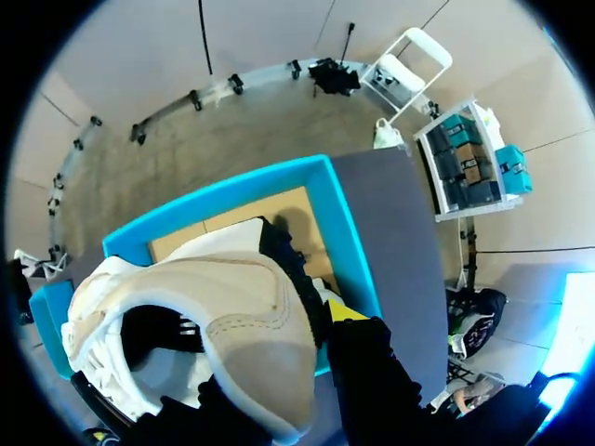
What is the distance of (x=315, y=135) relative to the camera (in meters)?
1.23

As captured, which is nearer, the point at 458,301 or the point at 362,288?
the point at 362,288

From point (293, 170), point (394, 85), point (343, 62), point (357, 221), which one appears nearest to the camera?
point (293, 170)

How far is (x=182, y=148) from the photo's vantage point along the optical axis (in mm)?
1022

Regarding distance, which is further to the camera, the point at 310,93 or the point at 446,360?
the point at 310,93

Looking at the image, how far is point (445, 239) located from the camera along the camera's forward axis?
145.4 cm

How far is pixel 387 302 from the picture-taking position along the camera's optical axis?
1.371ft

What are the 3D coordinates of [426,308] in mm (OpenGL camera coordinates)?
(324, -226, -447)

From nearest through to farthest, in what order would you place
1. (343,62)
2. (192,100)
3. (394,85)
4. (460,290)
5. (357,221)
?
1. (357,221)
2. (192,100)
3. (460,290)
4. (343,62)
5. (394,85)

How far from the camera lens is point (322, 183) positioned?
0.29 m

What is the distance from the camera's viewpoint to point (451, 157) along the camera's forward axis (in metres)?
1.15

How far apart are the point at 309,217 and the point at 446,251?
164.5 cm

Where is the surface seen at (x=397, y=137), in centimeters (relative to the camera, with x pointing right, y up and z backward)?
(66.5, 69.4, -128.2)

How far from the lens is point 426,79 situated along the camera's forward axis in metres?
1.14

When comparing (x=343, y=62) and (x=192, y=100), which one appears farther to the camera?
(x=343, y=62)

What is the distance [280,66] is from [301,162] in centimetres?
163.3

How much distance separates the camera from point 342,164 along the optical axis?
0.42 meters

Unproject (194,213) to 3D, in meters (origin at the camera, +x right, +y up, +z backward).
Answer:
(-0.184, 0.024, -0.272)

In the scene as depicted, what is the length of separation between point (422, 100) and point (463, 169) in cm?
112.0

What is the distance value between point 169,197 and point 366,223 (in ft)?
3.84

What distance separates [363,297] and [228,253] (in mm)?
246

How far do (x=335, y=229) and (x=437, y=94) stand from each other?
2.17m

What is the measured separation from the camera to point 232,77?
1.02 m
